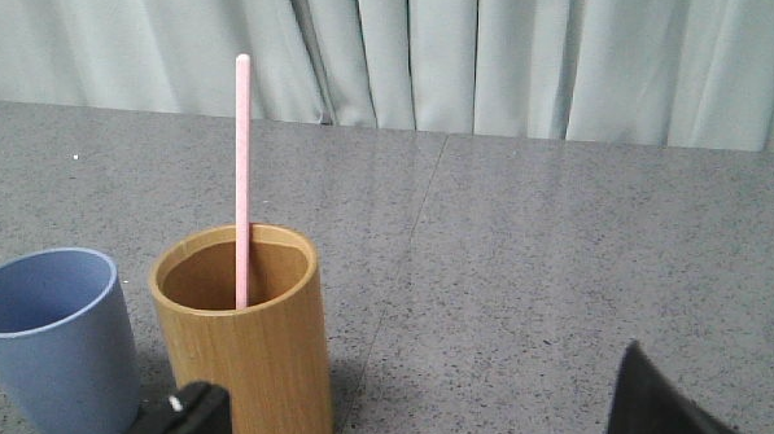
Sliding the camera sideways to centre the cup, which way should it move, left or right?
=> left
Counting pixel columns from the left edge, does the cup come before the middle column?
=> yes
